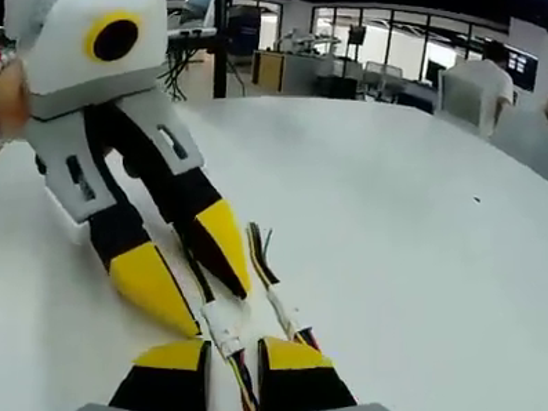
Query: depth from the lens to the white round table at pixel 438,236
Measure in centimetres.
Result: Roughly 24.1cm.
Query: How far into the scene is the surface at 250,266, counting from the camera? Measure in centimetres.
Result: About 18.2cm from the camera.
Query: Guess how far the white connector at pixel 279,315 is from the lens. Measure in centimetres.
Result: Approximately 15.1cm.
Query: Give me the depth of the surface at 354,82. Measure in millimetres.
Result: The depth is 4422mm.
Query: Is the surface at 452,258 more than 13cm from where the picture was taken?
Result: yes
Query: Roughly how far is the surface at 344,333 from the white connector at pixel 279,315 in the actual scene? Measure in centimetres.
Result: Around 3.8cm, point to point.
